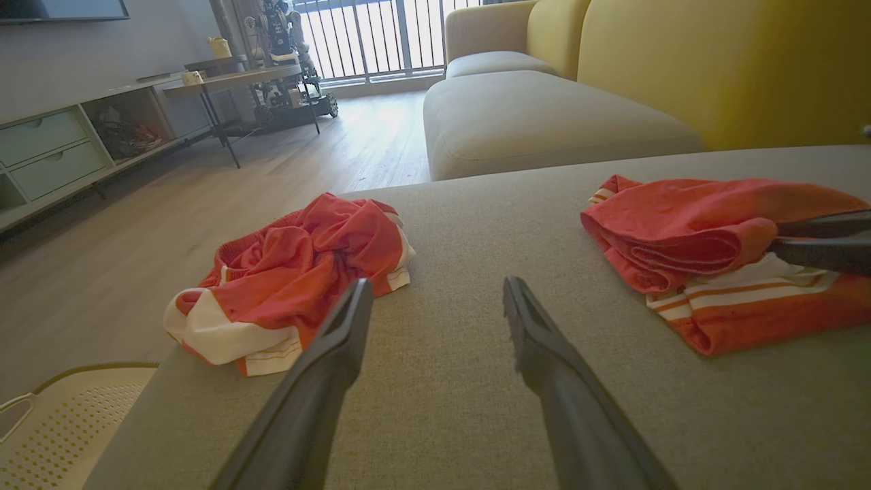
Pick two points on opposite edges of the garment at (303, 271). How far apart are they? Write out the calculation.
Actual size ≈ 19.3 cm
Endpoints: (190, 352), (393, 209)
Size in pixels = sqrt((393 - 190)^2 + (352 - 209)^2) = 248 px
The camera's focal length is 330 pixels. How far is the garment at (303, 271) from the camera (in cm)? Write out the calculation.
Depth = focal length * actual size / size in pixels = 330 * 19.3 / 248 = 25.7 cm
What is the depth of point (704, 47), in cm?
70.7
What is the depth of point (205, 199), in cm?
158.5
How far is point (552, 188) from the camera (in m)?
0.407
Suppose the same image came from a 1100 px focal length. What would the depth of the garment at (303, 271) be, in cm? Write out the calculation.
Depth = focal length * actual size / size in pixels = 1100 * 19.3 / 248 = 85.6 cm
